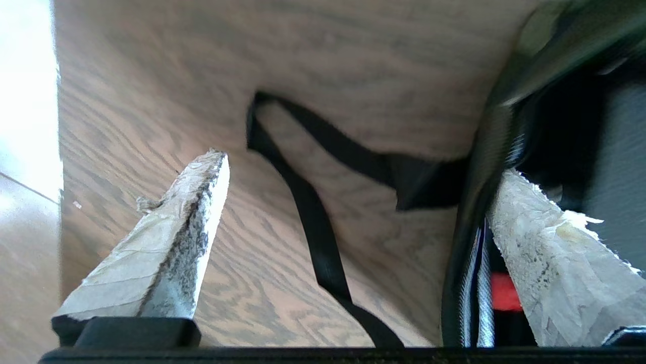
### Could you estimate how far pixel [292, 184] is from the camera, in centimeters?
Approx. 29.8 cm.

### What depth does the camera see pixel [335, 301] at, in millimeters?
Approx. 327 mm.

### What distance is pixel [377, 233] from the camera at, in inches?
Approx. 11.4 in.

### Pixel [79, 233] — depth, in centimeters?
Approx. 41.8 cm.

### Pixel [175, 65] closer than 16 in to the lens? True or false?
True.

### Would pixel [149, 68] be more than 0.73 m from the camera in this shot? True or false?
False.

